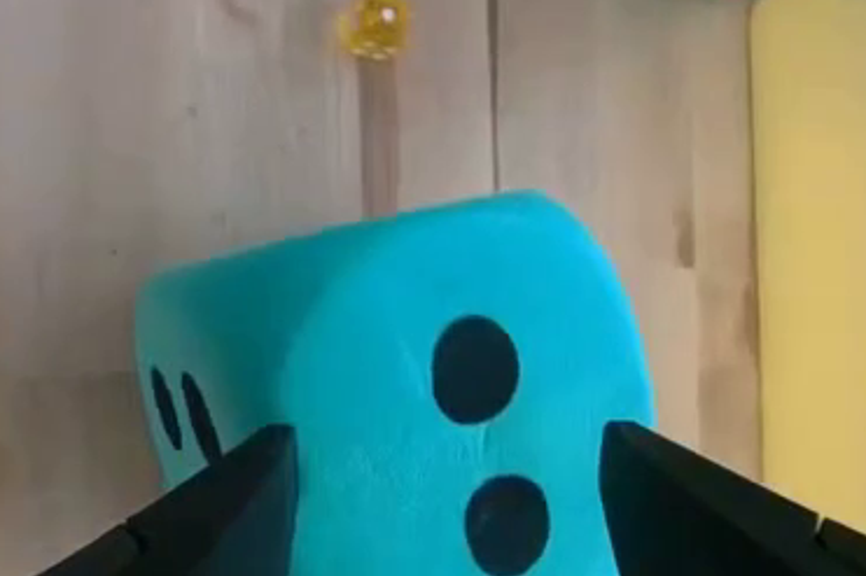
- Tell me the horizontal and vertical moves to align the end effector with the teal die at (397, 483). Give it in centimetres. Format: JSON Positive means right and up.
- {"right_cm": -1.0, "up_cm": -0.8}
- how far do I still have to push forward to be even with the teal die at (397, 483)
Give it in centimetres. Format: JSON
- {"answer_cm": 1.1}
